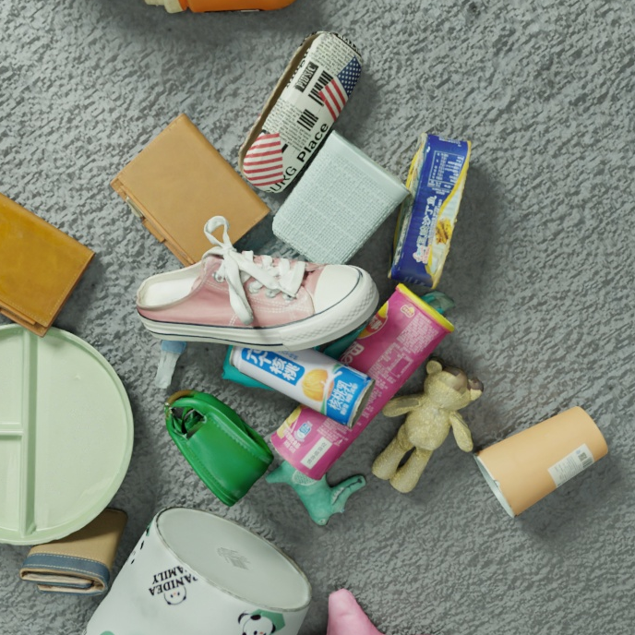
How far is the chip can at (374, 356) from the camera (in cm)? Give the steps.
Opposite edges: (428, 304), (291, 465)
Real size across the line of sight ≈ 21.6 cm
Apparent size = √((428 − 291)² + (465 − 304)²) = 211 px
Focal length ≈ 850 px
Distance = focal length × real size / apparent size = 850 × 21.6 / 211 = 87.0 cm
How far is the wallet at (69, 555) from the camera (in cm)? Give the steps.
Opposite edges: (20, 577), (125, 513)
Real size across the line of sight ≈ 13.1 cm
Apparent size = √((125 − 20)² + (577 − 513)²) = 123 px
Distance = focal length × real size / apparent size = 850 × 13.1 / 123 = 90.5 cm
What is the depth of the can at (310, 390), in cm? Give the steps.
Opposite edges: (233, 347), (360, 409)
Real size across the line of sight ≈ 13.6 cm
Apparent size = √((360 − 233)² + (409 − 347)²) = 141 px
Distance = focal length × real size / apparent size = 850 × 13.6 / 141 = 82.0 cm
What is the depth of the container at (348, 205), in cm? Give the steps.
Opposite edges: (371, 159), (300, 255)
Real size across the line of sight ≈ 11.7 cm
Apparent size = √((371 − 300)² + (255 − 159)²) = 119 px
Distance = focal length × real size / apparent size = 850 × 11.7 / 119 = 83.6 cm
